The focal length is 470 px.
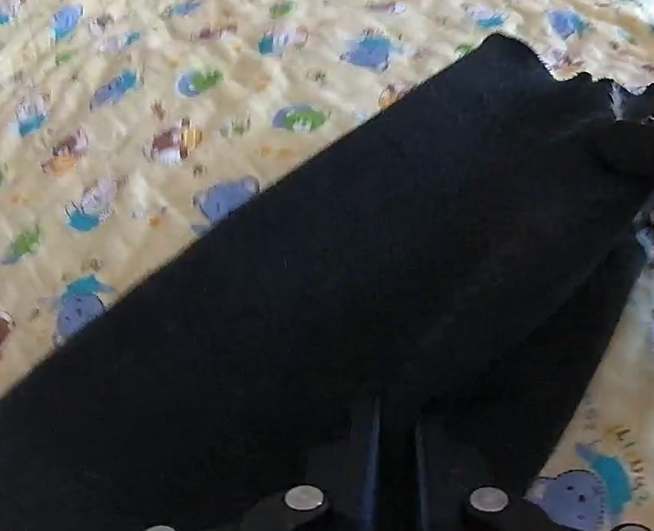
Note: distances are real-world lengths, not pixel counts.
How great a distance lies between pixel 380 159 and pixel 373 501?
0.12 metres

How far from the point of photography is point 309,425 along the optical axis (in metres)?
0.13

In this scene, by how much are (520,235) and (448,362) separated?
0.04 metres

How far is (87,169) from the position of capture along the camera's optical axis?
0.23 meters

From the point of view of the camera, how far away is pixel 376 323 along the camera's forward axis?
0.14 meters

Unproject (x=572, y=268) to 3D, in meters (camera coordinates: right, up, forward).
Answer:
(0.075, 0.000, 0.133)

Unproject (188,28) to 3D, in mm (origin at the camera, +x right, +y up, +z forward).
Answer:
(-102, 165, 298)

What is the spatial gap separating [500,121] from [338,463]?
13.2 centimetres

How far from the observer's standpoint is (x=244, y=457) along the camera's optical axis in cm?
12.6

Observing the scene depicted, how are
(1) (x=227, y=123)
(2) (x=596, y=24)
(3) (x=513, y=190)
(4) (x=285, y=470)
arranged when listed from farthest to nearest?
1. (2) (x=596, y=24)
2. (1) (x=227, y=123)
3. (3) (x=513, y=190)
4. (4) (x=285, y=470)

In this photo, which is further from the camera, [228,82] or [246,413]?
[228,82]

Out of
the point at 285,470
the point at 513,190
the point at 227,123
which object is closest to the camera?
the point at 285,470

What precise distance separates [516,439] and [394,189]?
0.288 feet

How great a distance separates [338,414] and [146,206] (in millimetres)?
138

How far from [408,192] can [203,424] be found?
3.82 inches

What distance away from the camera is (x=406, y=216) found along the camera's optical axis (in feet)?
0.49

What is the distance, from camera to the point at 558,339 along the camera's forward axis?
0.448 ft

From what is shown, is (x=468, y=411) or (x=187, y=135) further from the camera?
(x=187, y=135)

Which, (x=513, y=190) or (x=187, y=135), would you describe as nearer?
(x=513, y=190)

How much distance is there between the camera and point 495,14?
0.949ft

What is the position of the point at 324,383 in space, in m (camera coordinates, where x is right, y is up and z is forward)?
(-0.001, -0.033, 0.132)

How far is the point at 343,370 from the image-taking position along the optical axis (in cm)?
13.3

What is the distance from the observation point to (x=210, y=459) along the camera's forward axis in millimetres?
126
